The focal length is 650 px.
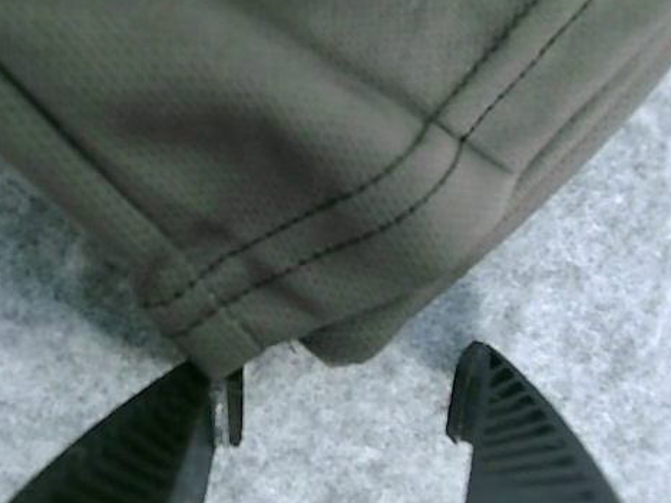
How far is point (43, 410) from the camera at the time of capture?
0.124 m

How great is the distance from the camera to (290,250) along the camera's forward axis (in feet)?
0.332

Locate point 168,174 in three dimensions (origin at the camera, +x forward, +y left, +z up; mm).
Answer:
(99, 26, 12)

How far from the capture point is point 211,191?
0.331ft

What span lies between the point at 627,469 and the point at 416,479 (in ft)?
0.139

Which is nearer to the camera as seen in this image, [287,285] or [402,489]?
[287,285]

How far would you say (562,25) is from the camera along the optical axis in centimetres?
10.1

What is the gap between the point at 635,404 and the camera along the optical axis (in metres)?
0.131

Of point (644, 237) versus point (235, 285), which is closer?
point (235, 285)

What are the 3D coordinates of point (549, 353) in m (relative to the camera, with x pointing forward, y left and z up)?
(0.127, -0.041, -0.019)

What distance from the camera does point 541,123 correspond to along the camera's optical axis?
0.331 ft

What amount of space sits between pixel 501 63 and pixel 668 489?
9.4 cm

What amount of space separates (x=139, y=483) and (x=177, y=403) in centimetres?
1.7

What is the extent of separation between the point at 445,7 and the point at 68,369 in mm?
94

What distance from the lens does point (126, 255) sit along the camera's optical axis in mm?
103

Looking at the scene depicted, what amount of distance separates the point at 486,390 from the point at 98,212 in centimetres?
6.8

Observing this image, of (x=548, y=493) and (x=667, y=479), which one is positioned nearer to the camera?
(x=548, y=493)

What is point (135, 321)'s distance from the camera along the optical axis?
0.123 meters

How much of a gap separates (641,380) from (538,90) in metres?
0.064

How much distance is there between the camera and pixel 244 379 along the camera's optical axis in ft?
0.390

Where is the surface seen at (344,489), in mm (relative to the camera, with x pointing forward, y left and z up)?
(129, -2, -46)
